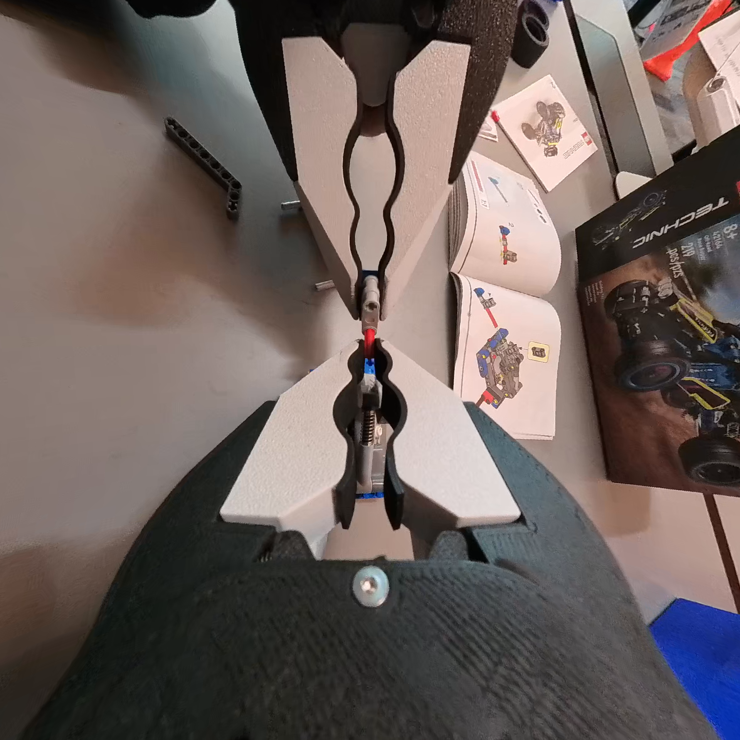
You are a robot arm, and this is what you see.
depth at the black tyre at x=530, y=36 - 33.5 cm
farther object (the spot at pixel x=644, y=434 | the dark L-shaped beam at x=204, y=164) - The spot at pixel x=644, y=434
camera-nearest of the spot at pixel x=434, y=400 and the open instruction booklet at x=508, y=352 - The spot at pixel x=434, y=400
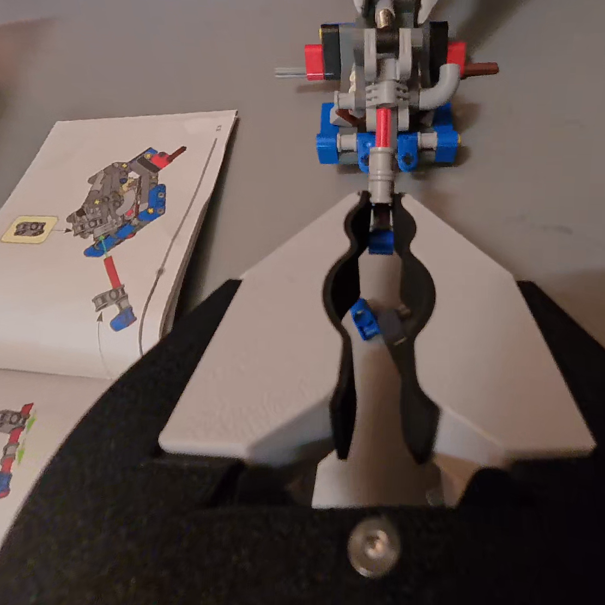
depth at the spot at pixel x=520, y=186 - 16.3 cm
farther object (the grey connector at x=381, y=168 | the spot at pixel x=228, y=412) - The grey connector at x=381, y=168
camera-nearest of the spot at pixel x=217, y=376 and the red axle at x=382, y=126 - The spot at pixel x=217, y=376
